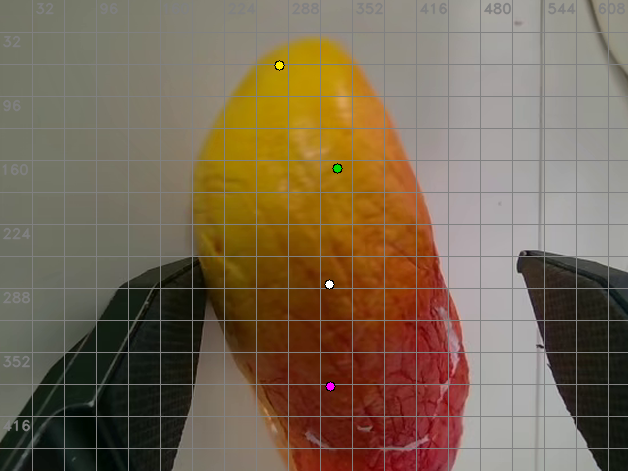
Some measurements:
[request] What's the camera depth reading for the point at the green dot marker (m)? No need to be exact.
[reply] 0.07
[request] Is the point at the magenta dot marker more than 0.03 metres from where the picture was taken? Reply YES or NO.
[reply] YES
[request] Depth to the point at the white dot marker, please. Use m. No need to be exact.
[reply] 0.07
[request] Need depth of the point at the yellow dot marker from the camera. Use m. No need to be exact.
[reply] 0.08
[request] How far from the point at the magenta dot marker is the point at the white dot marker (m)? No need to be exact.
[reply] 0.02
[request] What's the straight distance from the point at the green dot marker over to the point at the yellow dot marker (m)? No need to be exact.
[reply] 0.02
